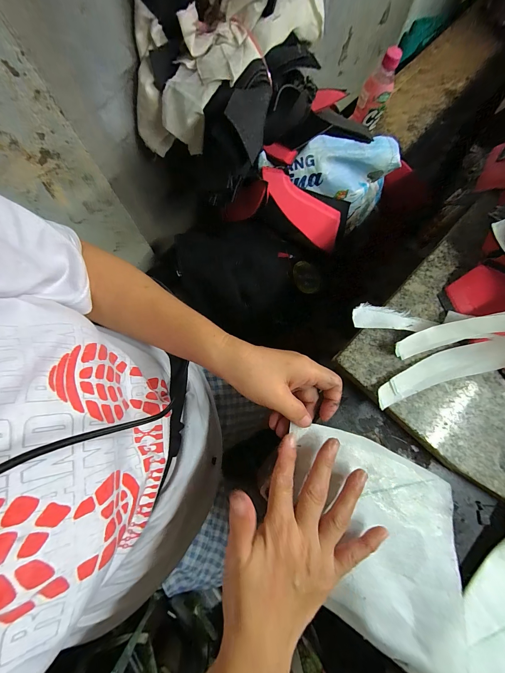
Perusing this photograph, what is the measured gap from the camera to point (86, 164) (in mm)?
375

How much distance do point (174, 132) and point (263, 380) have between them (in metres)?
0.387

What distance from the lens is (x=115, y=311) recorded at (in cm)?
28.4

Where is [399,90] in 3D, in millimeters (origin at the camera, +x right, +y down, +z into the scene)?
(416, -692, 743)

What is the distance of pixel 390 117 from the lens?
0.710 meters

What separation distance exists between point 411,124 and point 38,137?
2.853 feet

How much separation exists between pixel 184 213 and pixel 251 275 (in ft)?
0.770

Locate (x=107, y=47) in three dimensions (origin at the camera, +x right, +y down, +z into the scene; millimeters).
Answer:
(-187, -374, 341)

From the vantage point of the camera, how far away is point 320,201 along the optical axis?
1.522 ft

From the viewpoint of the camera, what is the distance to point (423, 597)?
0.234m

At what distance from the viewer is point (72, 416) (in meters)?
0.198

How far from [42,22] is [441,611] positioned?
708 mm

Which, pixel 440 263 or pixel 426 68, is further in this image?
pixel 426 68

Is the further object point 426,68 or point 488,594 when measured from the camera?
point 426,68

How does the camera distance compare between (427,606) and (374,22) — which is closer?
(427,606)

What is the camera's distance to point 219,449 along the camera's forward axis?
379 millimetres

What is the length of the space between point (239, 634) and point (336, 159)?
57.9 cm

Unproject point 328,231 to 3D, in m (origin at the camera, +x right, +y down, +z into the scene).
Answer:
(0.137, -0.189, 0.477)

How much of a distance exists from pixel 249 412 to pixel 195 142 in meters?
0.435

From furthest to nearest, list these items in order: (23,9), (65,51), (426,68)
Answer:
(426,68) > (65,51) > (23,9)

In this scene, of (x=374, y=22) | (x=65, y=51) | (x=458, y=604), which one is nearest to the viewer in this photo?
(x=458, y=604)

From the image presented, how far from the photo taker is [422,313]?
11.34 inches

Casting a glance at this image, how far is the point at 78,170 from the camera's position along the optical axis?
37.3 cm
